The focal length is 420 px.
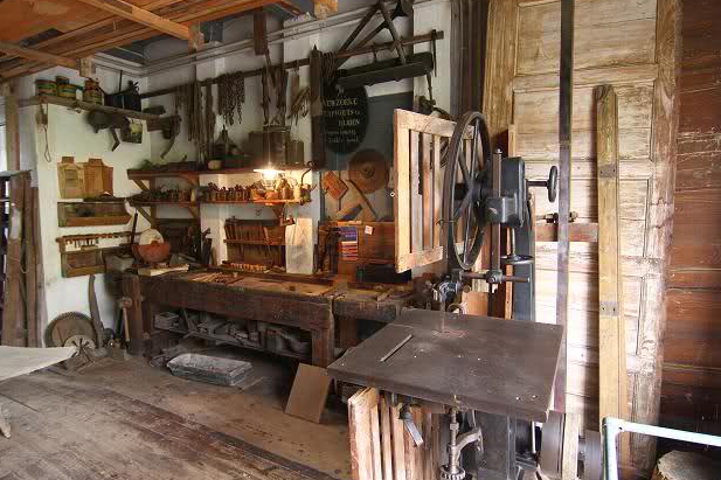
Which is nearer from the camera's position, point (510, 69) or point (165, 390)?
point (510, 69)

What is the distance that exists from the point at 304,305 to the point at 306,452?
3.17ft

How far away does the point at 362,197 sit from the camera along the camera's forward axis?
3.43m

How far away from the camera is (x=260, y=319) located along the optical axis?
3.35 metres

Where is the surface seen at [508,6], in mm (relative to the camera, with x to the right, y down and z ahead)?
(893, -1408, 2534)

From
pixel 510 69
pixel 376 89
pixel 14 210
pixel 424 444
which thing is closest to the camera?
pixel 424 444

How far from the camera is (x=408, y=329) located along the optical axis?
1733 millimetres

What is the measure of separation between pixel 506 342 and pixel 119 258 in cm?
400

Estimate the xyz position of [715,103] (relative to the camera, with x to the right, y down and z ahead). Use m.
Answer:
(1.85, -0.71, 2.20)

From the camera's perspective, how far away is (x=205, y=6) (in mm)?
2200

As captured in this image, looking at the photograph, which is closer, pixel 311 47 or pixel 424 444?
pixel 424 444

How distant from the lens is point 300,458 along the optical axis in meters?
2.55

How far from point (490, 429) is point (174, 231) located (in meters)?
4.15

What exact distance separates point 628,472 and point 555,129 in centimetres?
200

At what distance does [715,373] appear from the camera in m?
2.32

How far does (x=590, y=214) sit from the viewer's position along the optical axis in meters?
2.45

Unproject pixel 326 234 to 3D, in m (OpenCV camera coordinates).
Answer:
(-0.29, -0.05, 3.61)

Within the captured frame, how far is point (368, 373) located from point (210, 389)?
259 cm

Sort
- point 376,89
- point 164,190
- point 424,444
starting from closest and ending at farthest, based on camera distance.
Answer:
point 424,444 → point 376,89 → point 164,190

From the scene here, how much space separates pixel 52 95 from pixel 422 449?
4.28 m

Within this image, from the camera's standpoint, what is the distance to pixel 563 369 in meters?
2.30

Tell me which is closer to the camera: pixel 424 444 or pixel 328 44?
pixel 424 444

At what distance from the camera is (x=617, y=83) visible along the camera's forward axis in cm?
234
